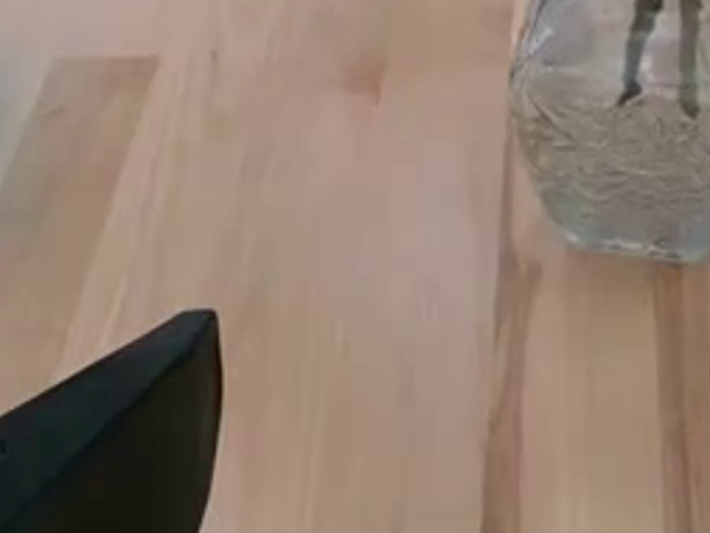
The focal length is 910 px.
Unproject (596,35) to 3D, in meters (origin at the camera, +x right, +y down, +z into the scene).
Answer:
(0.057, -0.055, 0.211)

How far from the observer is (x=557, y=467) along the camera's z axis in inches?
9.93

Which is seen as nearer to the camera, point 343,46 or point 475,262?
point 475,262

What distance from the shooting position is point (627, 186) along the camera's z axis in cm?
24.3

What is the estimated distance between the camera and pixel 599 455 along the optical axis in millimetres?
252

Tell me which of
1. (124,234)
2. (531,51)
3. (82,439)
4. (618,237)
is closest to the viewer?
(82,439)

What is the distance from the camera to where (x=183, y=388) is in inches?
3.75

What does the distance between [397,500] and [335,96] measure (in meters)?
0.152

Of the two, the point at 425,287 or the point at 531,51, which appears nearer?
the point at 531,51

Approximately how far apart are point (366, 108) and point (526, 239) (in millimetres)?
82

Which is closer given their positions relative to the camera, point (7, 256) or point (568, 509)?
point (568, 509)

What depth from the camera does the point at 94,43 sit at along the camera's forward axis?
377mm

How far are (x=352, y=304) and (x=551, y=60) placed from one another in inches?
4.17

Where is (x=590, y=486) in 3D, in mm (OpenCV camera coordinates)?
(64, 59, 248)

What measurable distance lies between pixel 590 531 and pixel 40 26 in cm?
30.1

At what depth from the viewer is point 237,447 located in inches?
10.79

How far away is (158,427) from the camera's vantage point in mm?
88

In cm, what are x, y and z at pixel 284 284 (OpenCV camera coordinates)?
(-2.3, 0.6, 29.9)

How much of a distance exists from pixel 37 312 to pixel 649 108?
210mm

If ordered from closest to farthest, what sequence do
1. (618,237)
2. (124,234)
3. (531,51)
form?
(531,51) < (618,237) < (124,234)

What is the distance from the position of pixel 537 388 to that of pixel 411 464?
4.2cm

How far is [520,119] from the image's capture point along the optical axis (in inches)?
9.65

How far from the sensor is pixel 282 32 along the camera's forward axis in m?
0.360
